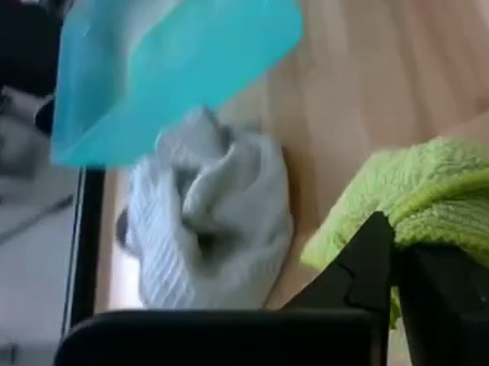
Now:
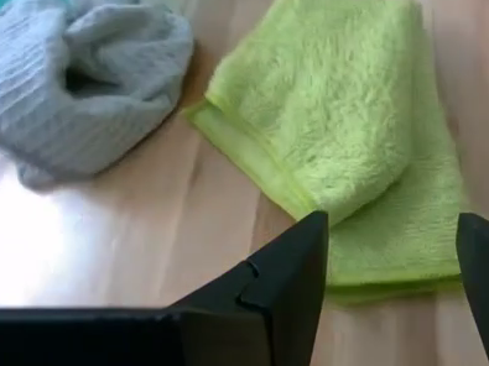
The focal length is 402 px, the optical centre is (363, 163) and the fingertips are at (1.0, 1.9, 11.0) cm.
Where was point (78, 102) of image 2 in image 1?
[218, 279]
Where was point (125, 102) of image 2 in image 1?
[253, 256]
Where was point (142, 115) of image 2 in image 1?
[271, 259]
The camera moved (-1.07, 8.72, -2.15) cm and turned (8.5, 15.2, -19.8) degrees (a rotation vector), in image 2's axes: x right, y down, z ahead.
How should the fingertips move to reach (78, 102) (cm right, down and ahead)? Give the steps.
In image 1: (218, 279)
Lens distortion: small
Without the rotation = (218, 279) rotated by (-8.5, -15.2, 19.8) degrees = (19, 281)
Parallax in y = 281 - 102 = 179 px
Pixels from centre = 281 - 163 = 118 px
Depth = (focal length * move down - pixels from centre * move ahead) / parallax = (402 * 8.72 - 118 * (-2.15)) / 179 = (3505.44 - (-253.7)) / 179 = 3759.14 / 179 = 21.0 cm
Right of the camera: about -15.1 cm
Down from the camera: about -3.2 cm
From the fingertips = (right, down, depth) - fingertips = (-15.1, -3.2, 21.0) - (1.0, 1.9, 11.0) = (-16.1, -5.1, 10.0) cm
Is that point where the fingertips would close? no
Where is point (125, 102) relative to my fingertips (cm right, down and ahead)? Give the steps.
In image 1: (253, 256)
Lens distortion: small
Without the rotation = (253, 256) rotated by (-8.5, -15.2, 19.8) degrees = (78, 266)
Parallax in y = 266 - 102 = 164 px
Pixels from centre = 266 - 163 = 103 px
Depth = (focal length * move down - pixels from centre * move ahead) / parallax = (402 * 8.72 - 103 * (-2.15)) / 164 = (3505.44 - (-221.45)) / 164 = 3726.89 / 164 = 22.7 cm
Right of the camera = (x - centre x) * depth / focal length = (125 - 363) * 22.7 / 402 = -13.4 cm
Down from the camera = (y - centre y) * depth / focal length = (102 - 163) * 22.7 / 402 = -3.4 cm
From the fingertips = (right, down, depth) - fingertips = (-13.4, -3.4, 22.7) - (1.0, 1.9, 11.0) = (-14.4, -5.3, 11.7) cm
Is that point where the fingertips would close? no
